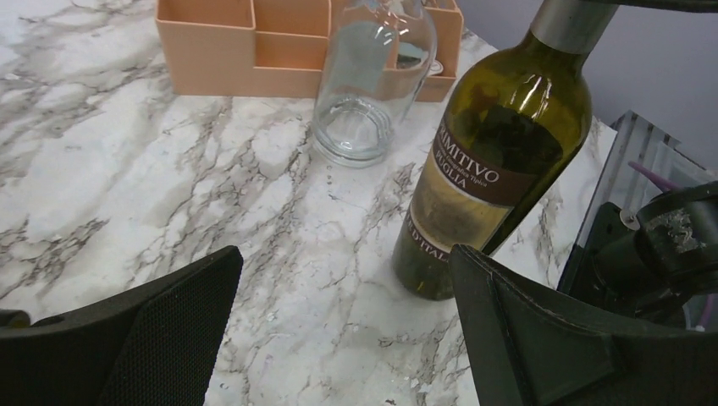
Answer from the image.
| lateral gap to the dark labelled bottle near (515,124) (m; use signs: + is right) | 0.082 |
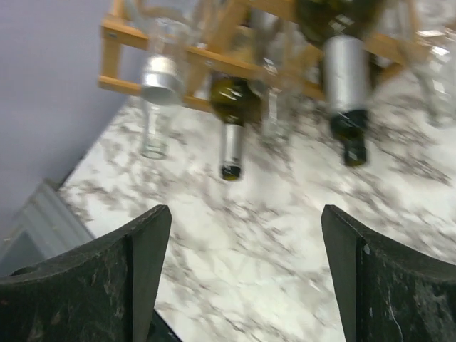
| lateral gap to the dark bottle near (337,21) (m; count right as positive) | 0.062 |
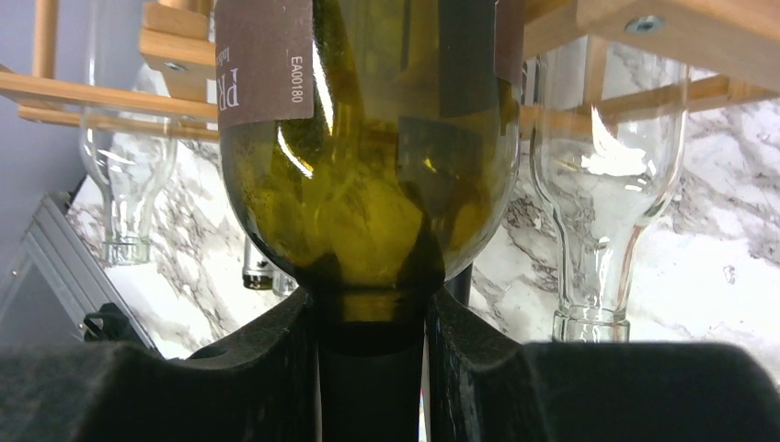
| lateral gap to the rack near (718,34) (m; positive means right) | 0.083 |
